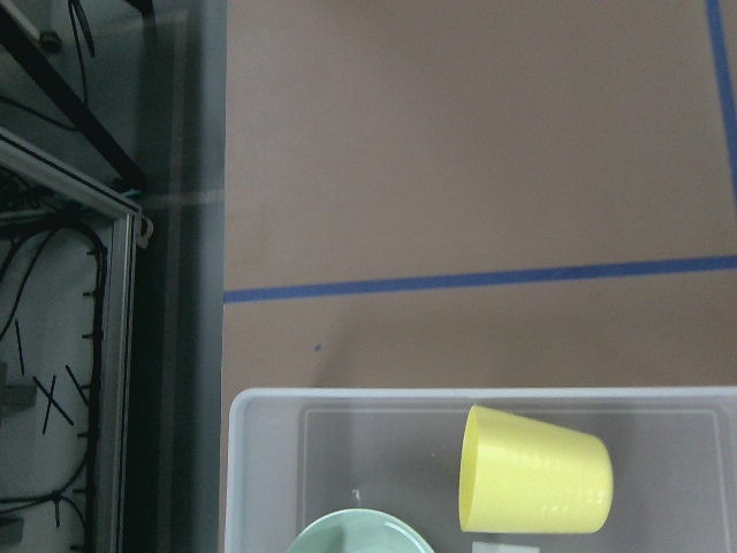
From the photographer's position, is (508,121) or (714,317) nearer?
(714,317)

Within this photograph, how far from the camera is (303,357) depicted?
406 millimetres

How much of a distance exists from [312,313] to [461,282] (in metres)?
0.115

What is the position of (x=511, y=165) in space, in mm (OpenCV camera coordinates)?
(107, -85, 401)

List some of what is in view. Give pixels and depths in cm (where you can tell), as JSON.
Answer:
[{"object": "cup", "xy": [531, 471], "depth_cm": 28.8}, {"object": "bowl", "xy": [363, 537]}]

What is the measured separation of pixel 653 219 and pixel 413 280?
0.569ft

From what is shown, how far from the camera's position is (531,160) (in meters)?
0.399

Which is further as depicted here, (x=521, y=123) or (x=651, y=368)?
(x=521, y=123)

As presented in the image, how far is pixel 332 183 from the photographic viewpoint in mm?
425

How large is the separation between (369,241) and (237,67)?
0.194m

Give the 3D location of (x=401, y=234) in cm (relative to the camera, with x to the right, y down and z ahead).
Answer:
(2.5, -3.4, 40.8)

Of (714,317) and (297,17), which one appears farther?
(297,17)

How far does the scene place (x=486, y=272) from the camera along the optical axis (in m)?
0.391

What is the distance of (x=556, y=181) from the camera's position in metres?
0.393

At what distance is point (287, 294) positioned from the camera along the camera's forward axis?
1.366 feet

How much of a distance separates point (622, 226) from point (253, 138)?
293 millimetres

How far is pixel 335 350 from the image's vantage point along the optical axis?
1.320 ft

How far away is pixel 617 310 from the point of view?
0.371 m
